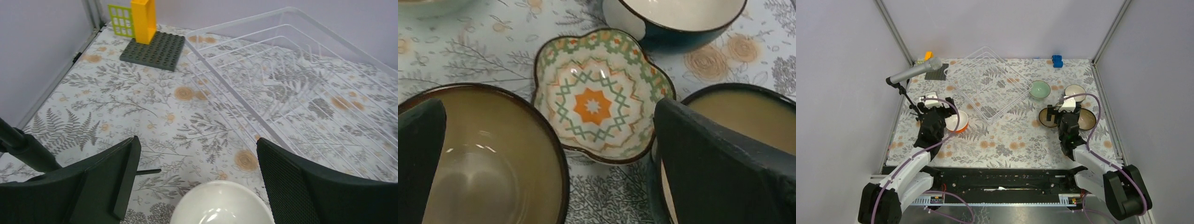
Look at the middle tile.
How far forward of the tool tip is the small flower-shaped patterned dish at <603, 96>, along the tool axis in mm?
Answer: 75 mm
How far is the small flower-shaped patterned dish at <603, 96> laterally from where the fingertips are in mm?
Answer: 40 mm to the right
